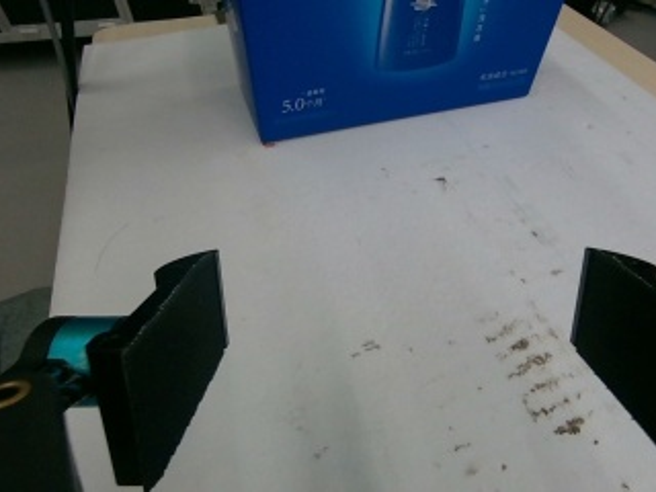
[request] Find out if the box at (390, 62) is farther than 13 cm from the camera
A) Yes
B) No
[reply] A
[request] Depth estimate for the spot at (349, 89), please.
A) 21 cm
B) 34 cm
[reply] B
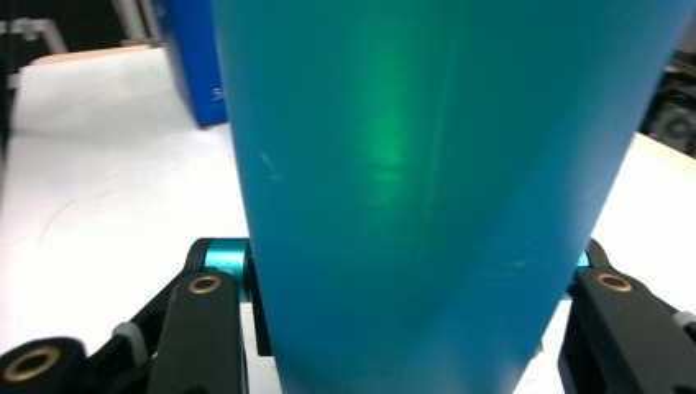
[request] Find out if the spot at (228, 317) is farther than 3 cm from the camera
A) No
B) Yes
[reply] B
[request] Depth estimate for the bottle at (435, 189), please.
A) 2 cm
B) 1 cm
C) 3 cm
D) 5 cm
[reply] D
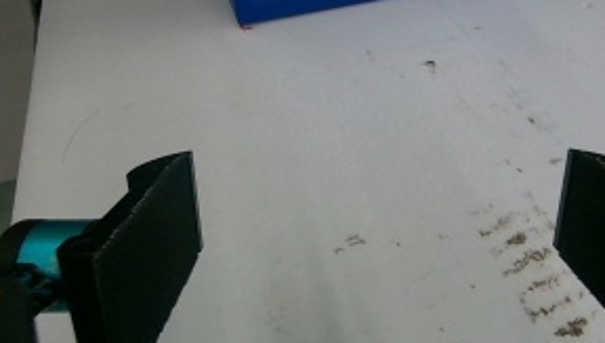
[request] Find out if the spot at (440, 99) is farther than 22 cm from the camera
A) Yes
B) No
[reply] A
[request] Depth estimate for the spot at (429, 64), please.
A) 21 cm
B) 31 cm
[reply] B
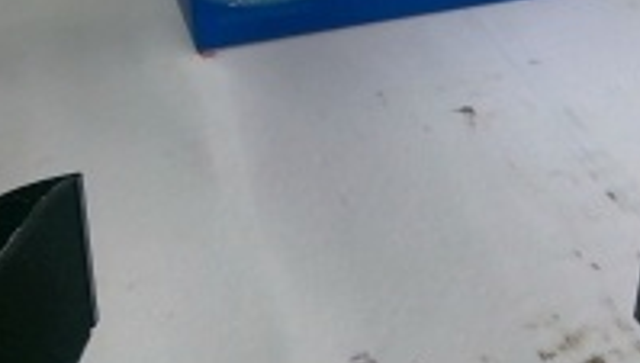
[request] Find out if the spot at (49, 146) is farther than 53 cm from the camera
A) Yes
B) No
[reply] B
[request] Depth estimate for the spot at (201, 53), please.
A) 37 cm
B) 55 cm
[reply] A
